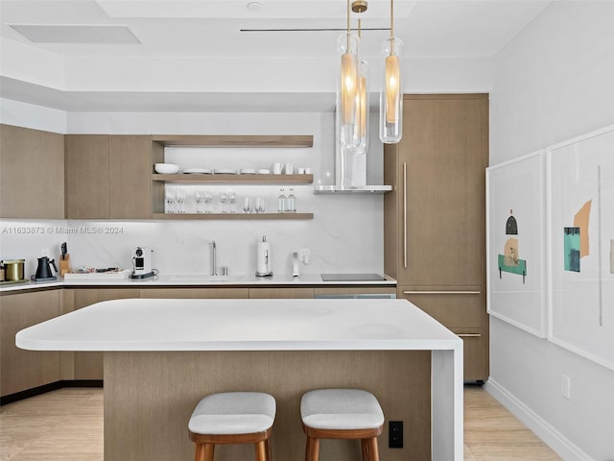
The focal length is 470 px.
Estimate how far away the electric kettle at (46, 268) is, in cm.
402.3
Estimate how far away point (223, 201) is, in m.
4.41
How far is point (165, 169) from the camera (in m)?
4.21
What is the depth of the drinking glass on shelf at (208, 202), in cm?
439.8
